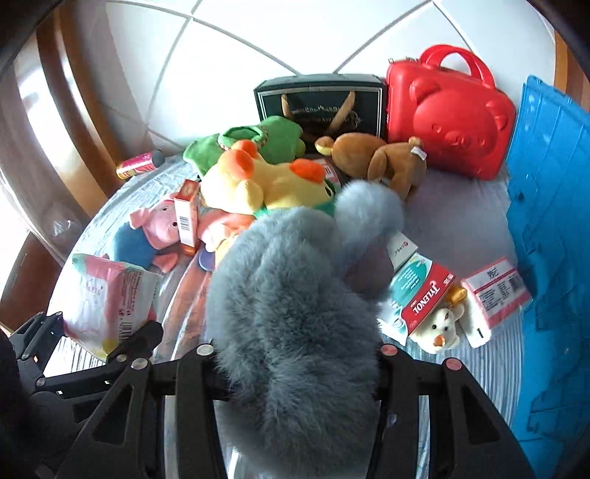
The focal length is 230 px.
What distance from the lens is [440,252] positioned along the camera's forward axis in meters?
0.301

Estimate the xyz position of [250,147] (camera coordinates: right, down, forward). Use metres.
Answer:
(-0.057, -0.132, 0.270)

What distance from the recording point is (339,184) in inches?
13.80

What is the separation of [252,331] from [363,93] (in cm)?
46.7

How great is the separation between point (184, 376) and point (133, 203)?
639mm

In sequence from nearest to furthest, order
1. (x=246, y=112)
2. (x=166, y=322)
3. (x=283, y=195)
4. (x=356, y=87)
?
(x=283, y=195)
(x=166, y=322)
(x=356, y=87)
(x=246, y=112)

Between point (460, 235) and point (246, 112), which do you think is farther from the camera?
point (246, 112)

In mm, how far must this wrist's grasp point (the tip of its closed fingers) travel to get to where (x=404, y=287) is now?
173

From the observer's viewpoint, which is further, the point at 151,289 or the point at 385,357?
the point at 151,289

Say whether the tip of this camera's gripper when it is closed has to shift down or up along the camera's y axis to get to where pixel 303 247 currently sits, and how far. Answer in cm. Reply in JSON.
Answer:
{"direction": "up", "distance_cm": 3.7}

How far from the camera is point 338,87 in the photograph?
14.11 inches

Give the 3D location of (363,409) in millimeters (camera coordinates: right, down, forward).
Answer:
(24, 55, 61)

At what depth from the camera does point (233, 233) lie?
10.52 inches

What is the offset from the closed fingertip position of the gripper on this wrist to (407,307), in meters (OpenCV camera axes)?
(0.124, 0.028, 0.095)

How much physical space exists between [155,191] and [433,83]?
0.695m

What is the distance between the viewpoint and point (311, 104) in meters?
0.397

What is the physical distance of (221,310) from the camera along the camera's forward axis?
0.281ft

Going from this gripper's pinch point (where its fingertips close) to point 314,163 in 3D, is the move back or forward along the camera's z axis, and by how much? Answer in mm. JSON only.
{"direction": "forward", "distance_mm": 131}

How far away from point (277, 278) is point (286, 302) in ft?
0.034

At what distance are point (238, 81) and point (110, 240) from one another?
1.603 feet

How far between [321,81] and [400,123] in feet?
0.589

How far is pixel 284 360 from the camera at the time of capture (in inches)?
2.87

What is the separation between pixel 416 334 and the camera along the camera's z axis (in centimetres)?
22.0

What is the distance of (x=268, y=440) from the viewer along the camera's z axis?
57mm

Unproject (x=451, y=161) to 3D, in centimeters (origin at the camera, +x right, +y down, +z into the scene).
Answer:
(33.5, -18.8, 37.2)

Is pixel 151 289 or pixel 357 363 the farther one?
pixel 151 289

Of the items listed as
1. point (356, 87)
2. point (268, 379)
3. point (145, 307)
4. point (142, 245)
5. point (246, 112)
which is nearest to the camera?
point (268, 379)
